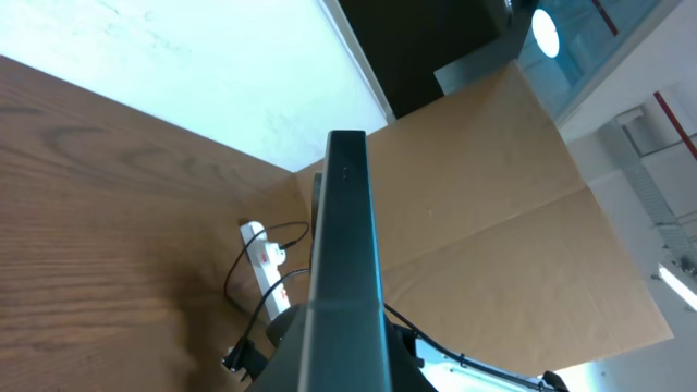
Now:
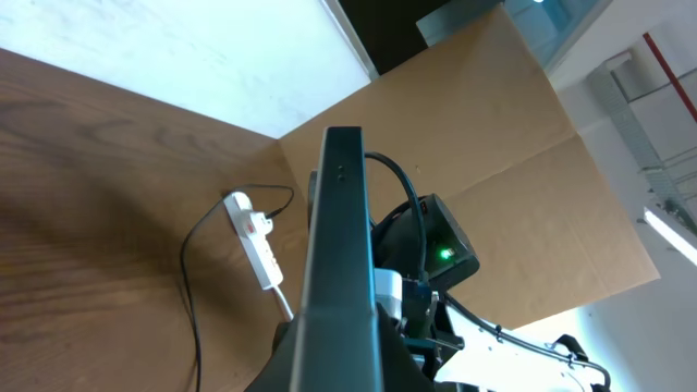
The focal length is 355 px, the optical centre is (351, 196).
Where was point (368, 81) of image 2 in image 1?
[385, 123]
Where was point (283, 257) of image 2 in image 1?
[292, 289]
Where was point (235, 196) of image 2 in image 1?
[252, 225]
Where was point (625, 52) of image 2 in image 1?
[636, 109]
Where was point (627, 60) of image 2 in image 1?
[639, 116]
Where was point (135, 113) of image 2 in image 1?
[168, 142]
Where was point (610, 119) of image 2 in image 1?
[622, 172]
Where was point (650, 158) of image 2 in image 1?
[664, 213]
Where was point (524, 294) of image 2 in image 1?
[532, 344]
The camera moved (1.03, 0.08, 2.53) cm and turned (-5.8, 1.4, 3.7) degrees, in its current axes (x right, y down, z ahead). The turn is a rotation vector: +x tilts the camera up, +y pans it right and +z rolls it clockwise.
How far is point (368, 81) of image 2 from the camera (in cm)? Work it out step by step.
Match in image 1: (385, 123)
Lens distortion: small
With the camera's turn undone = (385, 123) rotated by (5.8, -1.4, -3.7) degrees = (371, 83)
Parallax in x = 371 - 368 = 3 px, too small to triangulate
Depth by eye ~ 106.8 cm
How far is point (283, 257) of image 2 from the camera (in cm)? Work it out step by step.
Match in image 1: (292, 289)
Lens distortion: small
With the camera's turn undone = (292, 289) rotated by (5.8, -1.4, -3.7) degrees = (289, 256)
Parallax in x = 289 - 283 = 6 px, too small to triangulate
Depth by eye ~ 84.2 cm
